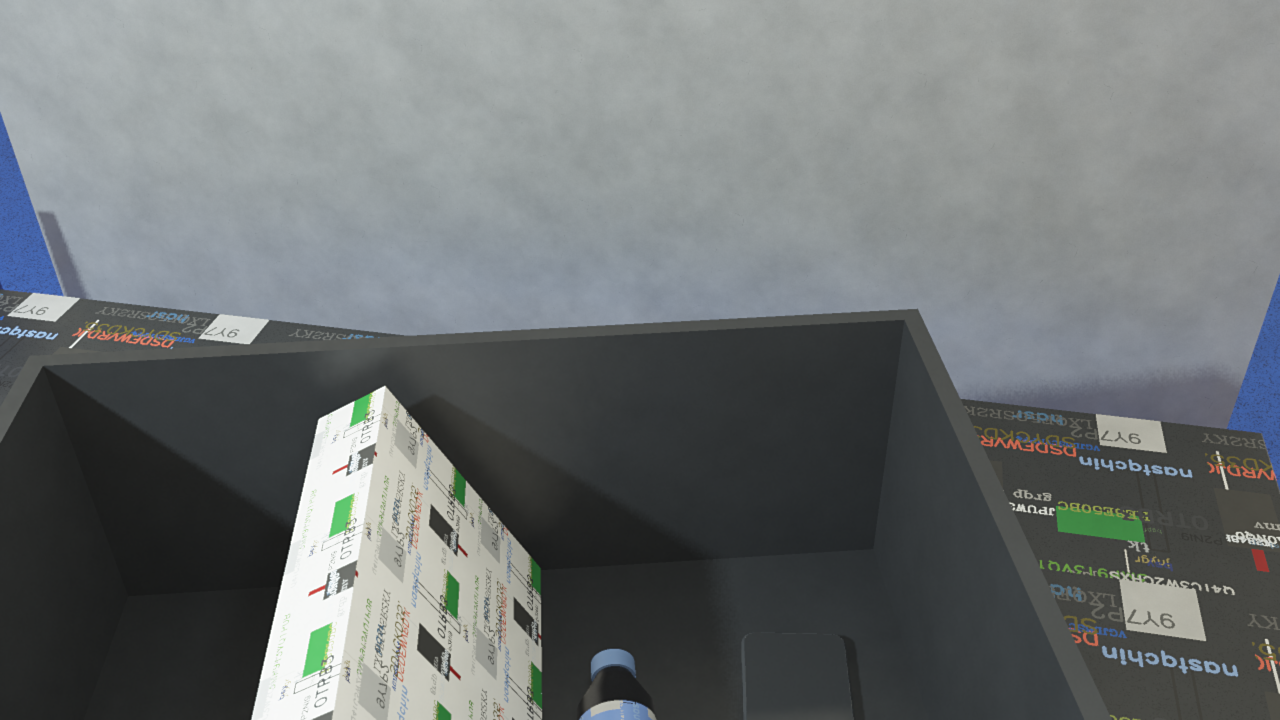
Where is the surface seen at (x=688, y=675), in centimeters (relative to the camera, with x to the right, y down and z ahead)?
(3.4, 22.2, 86.0)

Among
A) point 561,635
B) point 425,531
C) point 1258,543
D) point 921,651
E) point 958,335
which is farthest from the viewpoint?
point 958,335

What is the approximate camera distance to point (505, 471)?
0.884 meters

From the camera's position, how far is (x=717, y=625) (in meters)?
0.897

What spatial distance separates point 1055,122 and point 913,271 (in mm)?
195

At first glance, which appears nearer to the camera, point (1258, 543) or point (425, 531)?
point (425, 531)

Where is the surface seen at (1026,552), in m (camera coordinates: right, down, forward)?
(0.206, 0.103, 0.651)

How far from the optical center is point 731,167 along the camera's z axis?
1161mm

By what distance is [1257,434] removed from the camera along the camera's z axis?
1.071m

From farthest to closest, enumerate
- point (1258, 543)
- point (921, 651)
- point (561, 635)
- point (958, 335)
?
point (958, 335) → point (1258, 543) → point (561, 635) → point (921, 651)

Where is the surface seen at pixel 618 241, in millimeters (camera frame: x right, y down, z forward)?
(-22, -120, 1236)

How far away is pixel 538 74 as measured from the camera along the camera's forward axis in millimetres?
1148

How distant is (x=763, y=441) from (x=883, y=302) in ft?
1.240

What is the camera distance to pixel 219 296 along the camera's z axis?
139.1 centimetres

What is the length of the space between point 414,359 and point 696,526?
0.257 m

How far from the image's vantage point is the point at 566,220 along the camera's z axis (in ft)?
4.051

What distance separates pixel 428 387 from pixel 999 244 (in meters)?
0.590

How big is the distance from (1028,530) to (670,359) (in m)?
0.351

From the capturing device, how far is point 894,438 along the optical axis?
0.876m

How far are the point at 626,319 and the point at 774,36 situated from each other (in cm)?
34.9

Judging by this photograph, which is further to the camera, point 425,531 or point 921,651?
point 921,651

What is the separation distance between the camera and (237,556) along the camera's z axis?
0.913 metres
